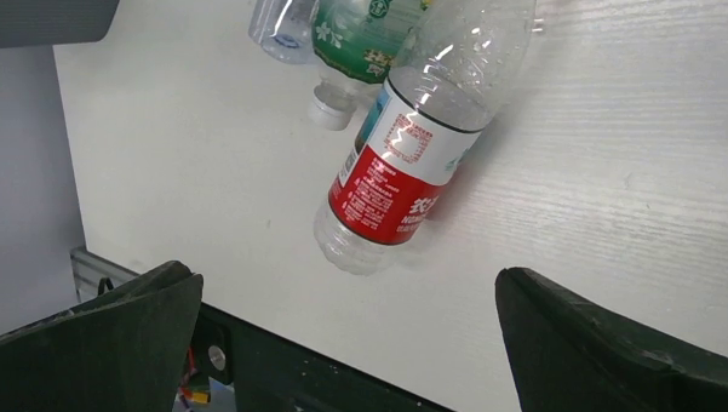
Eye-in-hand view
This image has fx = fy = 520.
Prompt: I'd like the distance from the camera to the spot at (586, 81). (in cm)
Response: I'd say 27.6cm.

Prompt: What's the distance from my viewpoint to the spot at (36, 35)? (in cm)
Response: Roughly 52.3cm.

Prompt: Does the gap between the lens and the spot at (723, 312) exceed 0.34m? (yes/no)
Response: no

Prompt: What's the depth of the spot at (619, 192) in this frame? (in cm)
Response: Looks like 27.9cm.

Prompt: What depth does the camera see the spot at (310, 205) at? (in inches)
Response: It's roughly 17.0in from the lens.

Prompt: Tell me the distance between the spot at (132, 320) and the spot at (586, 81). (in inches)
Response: Around 10.0in.

